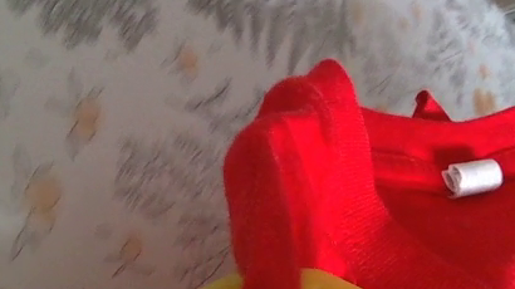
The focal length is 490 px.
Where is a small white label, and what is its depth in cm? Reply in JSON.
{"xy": [469, 177], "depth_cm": 16.3}
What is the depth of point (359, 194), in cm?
11.8
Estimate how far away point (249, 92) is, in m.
0.270
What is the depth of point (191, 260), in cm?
22.0
